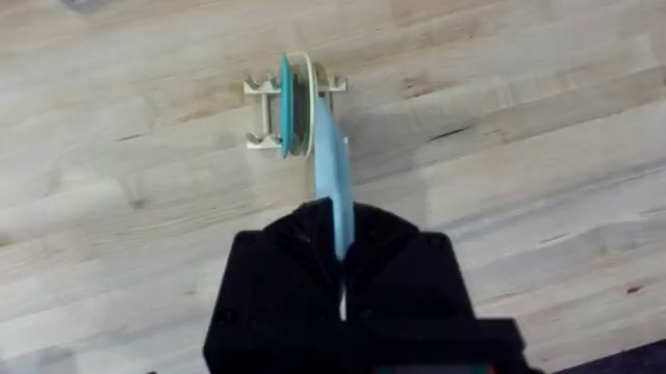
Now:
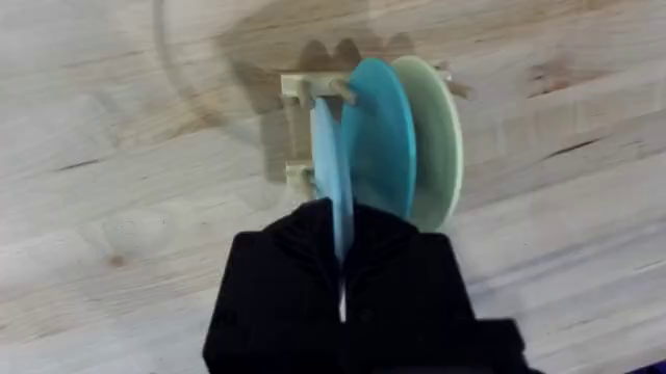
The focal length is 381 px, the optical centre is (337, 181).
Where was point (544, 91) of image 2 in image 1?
[416, 95]
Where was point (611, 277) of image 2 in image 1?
[519, 248]
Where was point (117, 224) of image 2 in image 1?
[143, 178]
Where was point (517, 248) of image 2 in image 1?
[425, 214]
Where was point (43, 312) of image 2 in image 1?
[86, 241]
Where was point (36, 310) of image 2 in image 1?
[83, 239]
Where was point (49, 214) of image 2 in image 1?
[106, 169]
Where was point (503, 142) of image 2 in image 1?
[394, 129]
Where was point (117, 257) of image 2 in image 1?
[139, 201]
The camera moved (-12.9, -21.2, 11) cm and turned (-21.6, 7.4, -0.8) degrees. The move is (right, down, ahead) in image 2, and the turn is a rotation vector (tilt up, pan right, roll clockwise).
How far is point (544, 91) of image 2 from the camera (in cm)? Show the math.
In image 1: (416, 95)
Lens distortion: small
Without the rotation = (416, 95) rotated by (21.6, -7.4, 0.8) degrees = (377, -74)
Shift in x = 377 - 544 = -167 px
Pixels from centre = 377 - 337 = 40 px
Depth = (focal length * move right - pixels from centre * move ahead) / shift = (381 * (-12.9) - 40 * 11) / (-167) = (-4914.9 - 440) / (-167) = -5354.9 / (-167) = 32.1 cm
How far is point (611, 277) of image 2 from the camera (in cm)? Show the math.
In image 1: (519, 248)
Lens distortion: small
Without the rotation = (519, 248) rotated by (21.6, -7.4, 0.8) degrees = (462, 105)
Shift in y = 105 - 277 = -172 px
Pixels from centre = 105 - 181 = -76 px
Depth = (focal length * move down - pixels from centre * move ahead) / shift = (381 * (-21.2) - (-76) * 11) / (-172) = (-8077.2 - (-836)) / (-172) = -7241.2 / (-172) = 42.1 cm
